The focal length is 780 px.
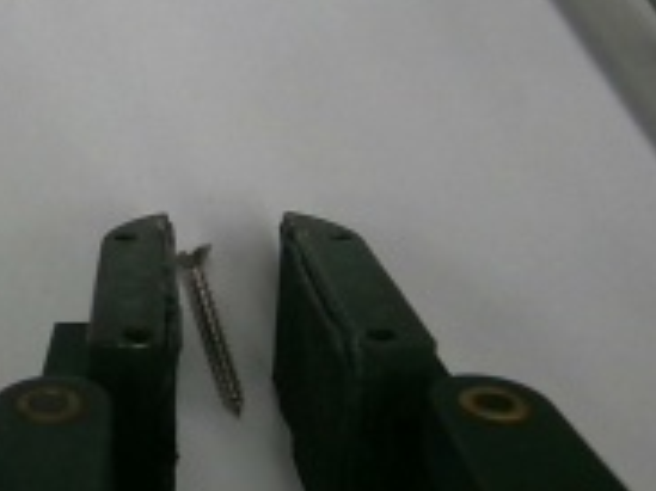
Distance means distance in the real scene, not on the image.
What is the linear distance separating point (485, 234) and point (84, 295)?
0.197 feet

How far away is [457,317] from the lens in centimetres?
12.0

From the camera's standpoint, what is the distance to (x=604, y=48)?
130mm

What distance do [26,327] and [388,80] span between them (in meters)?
0.066

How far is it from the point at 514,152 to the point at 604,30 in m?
0.024

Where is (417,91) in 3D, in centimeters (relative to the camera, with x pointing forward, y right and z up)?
(12.4, 1.3, 2.4)

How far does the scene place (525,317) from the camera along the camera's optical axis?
0.122 m

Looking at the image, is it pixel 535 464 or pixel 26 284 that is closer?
pixel 535 464

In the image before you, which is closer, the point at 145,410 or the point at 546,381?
the point at 145,410

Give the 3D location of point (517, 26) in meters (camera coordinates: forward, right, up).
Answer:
(0.129, 0.028, 0.034)

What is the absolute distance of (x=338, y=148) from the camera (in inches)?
4.75

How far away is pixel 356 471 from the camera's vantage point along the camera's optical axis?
0.078 metres

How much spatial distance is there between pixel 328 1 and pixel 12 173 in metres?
0.056

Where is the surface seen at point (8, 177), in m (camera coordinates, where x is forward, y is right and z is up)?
(0.111, -0.048, 0.010)

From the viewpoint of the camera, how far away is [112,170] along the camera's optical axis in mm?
114

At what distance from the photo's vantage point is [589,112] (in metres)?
0.128

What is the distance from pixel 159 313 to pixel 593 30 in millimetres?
87

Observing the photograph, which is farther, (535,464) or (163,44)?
(163,44)

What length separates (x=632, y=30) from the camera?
0.131 metres

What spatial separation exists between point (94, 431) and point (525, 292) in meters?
0.075

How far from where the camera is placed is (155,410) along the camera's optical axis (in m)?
0.074
